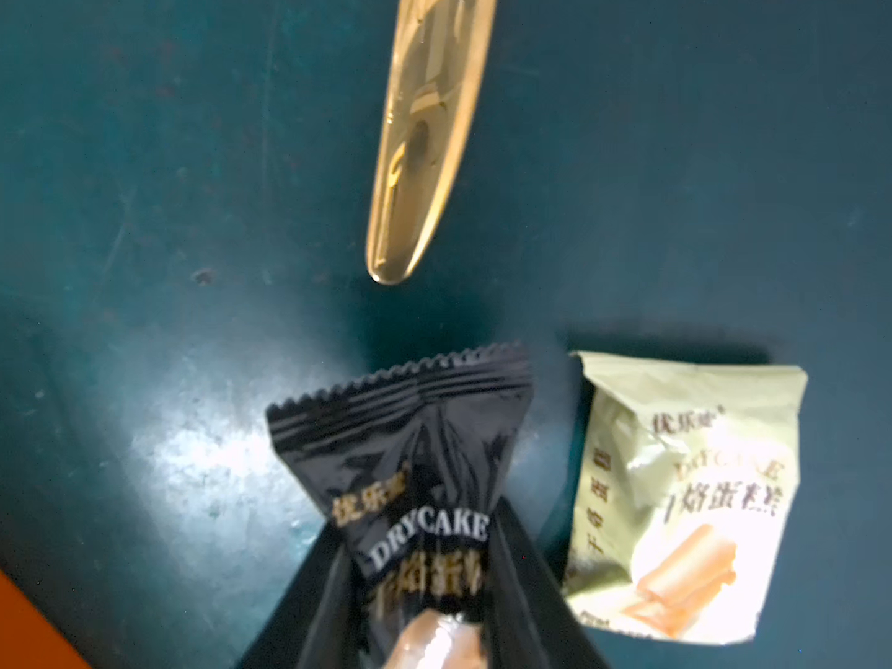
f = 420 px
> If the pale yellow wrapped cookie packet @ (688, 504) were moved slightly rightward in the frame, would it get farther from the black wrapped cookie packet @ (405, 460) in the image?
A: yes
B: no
A
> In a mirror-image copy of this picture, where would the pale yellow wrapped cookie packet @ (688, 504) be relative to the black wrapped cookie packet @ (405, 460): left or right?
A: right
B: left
B
